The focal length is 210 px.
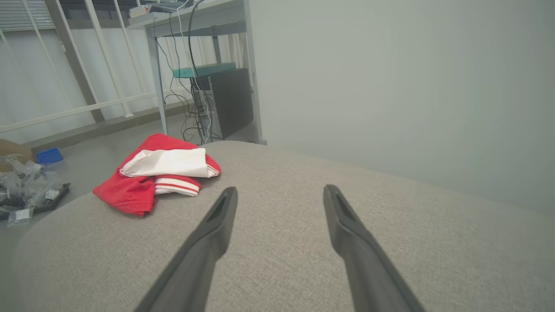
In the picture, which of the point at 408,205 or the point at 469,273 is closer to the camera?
the point at 469,273

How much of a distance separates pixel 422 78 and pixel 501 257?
0.462 m

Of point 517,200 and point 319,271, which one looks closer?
point 319,271

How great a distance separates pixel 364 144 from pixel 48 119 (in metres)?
2.434

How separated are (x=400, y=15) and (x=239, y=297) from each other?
25.89 inches

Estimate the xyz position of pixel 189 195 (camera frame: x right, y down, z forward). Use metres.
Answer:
(-0.145, 0.037, 0.353)

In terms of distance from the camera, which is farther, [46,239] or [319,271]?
[46,239]

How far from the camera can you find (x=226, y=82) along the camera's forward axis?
1493mm

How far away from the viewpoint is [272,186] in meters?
0.360

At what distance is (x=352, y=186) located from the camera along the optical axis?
350mm

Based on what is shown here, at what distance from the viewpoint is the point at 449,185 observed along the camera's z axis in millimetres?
587

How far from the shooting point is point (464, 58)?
1.502ft

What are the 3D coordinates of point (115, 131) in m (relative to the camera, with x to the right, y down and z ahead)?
(-1.568, -0.412, 2.041)

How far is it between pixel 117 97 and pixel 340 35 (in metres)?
2.187

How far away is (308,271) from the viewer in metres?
0.219

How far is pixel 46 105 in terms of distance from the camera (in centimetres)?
160.2

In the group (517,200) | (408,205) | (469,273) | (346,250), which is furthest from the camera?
(517,200)

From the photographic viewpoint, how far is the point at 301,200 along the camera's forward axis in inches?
12.56

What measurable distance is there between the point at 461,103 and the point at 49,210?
1.622 metres

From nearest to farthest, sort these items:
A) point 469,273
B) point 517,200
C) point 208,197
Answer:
point 469,273, point 208,197, point 517,200

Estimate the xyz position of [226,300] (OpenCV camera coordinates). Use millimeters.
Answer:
(-48, 122, 203)

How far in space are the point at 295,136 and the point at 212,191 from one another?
1.753ft

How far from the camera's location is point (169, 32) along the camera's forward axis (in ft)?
3.315
